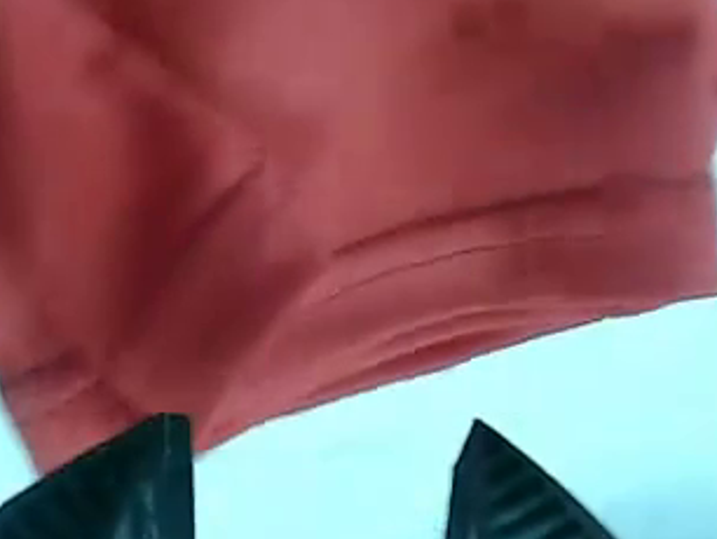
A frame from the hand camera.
How far is pixel [526, 251] from where the picture was taken?
[A] 97.1cm
[B] 9.2cm
[C] 20.2cm
[D] 44.3cm
Answer:
C
How far is pixel [404, 116] from where the picture was taken?
[A] 19.1cm
[B] 32.1cm
Answer:
A
How far is pixel [158, 242] from where the picture was taken?
[A] 10.6cm
[B] 18.8cm
Answer:
B
How far is pixel [584, 8] from where the picture was taken?
[A] 18.8cm
[B] 150.6cm
[C] 37.7cm
[D] 75.3cm
Answer:
A
